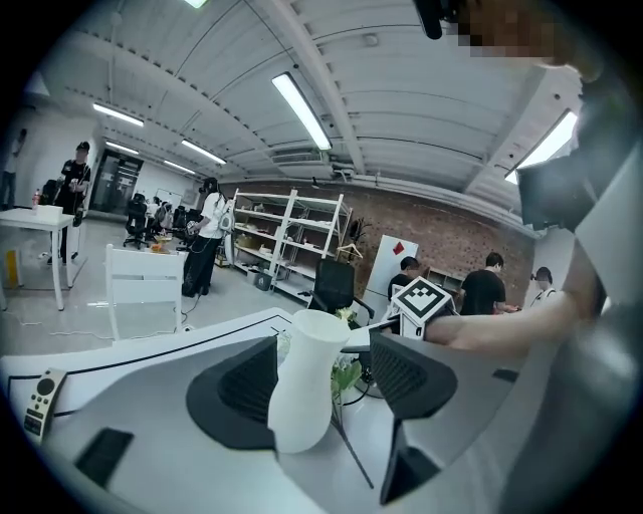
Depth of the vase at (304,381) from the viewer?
Close to 0.4 ft.
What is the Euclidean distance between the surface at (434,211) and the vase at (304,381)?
They're about 10.3 ft apart.
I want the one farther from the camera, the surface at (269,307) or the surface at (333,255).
Farther: the surface at (333,255)
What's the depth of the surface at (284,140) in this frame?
Estimated at 8.0 ft.
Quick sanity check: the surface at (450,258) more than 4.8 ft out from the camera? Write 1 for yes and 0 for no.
1
